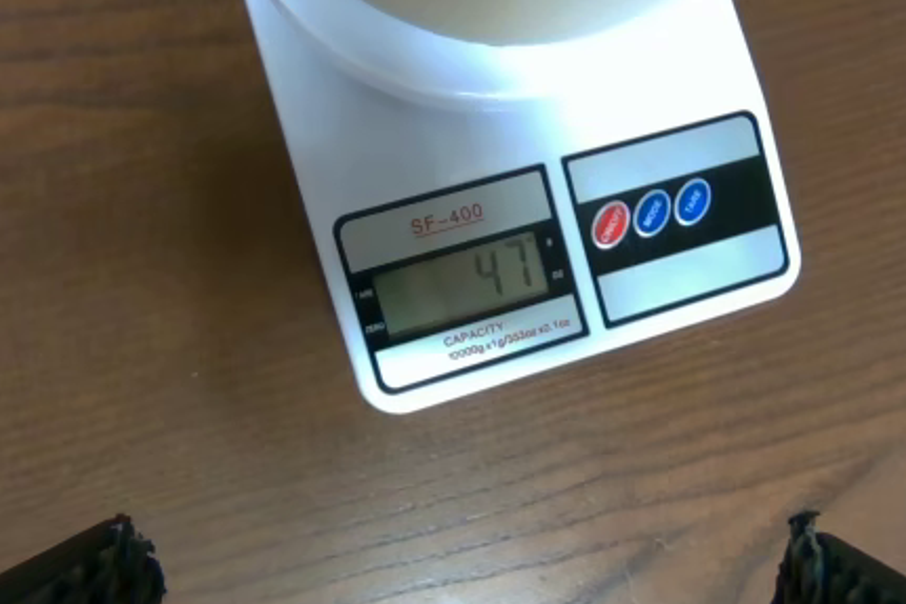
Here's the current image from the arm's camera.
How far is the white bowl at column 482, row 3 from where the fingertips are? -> Around 4.4 inches to the white bowl at column 482, row 3.
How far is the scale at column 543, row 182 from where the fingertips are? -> Around 5.6 inches to the scale at column 543, row 182.
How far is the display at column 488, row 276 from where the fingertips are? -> Around 4.9 inches to the display at column 488, row 276.
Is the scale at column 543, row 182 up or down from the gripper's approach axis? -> The gripper should go up.
